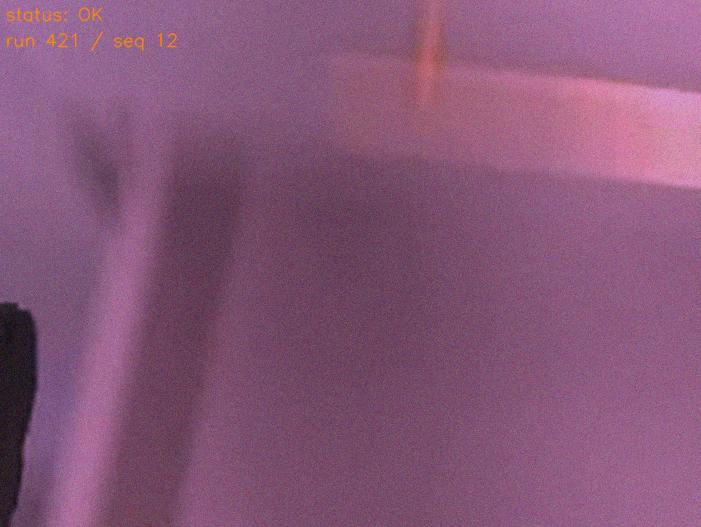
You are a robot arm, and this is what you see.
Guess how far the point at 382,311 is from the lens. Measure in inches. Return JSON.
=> {"answer_in": 24.3}
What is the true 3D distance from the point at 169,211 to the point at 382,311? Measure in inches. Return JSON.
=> {"answer_in": 5.9}
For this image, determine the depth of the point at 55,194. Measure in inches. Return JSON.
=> {"answer_in": 19.7}
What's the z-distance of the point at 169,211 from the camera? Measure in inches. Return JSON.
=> {"answer_in": 20.2}
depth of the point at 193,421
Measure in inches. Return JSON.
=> {"answer_in": 23.0}
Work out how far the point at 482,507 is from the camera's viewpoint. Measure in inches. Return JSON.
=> {"answer_in": 22.9}
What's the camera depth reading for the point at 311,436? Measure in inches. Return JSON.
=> {"answer_in": 23.7}
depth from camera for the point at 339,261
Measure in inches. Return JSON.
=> {"answer_in": 24.7}
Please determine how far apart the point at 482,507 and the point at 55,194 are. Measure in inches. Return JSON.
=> {"answer_in": 10.2}
